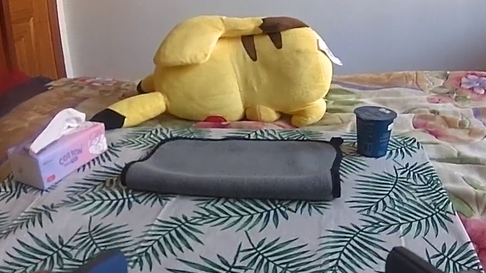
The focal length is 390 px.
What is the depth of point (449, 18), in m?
1.54
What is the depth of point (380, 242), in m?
0.40
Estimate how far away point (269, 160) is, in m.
0.56
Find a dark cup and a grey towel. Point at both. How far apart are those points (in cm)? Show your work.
Dark cup: pixel (375, 120), depth ≈ 55.9 cm
Grey towel: pixel (219, 168), depth ≈ 53.6 cm
Gap in the image plane ≈ 23.6 cm
Depth gap = 55.9 − 53.6 = 2.3 cm
Straight-line distance = √(gap in the image plane² + depth gap²) = √(23.6² + 2.3²) = 23.7 cm
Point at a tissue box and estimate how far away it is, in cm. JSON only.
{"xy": [43, 168], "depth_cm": 50.7}
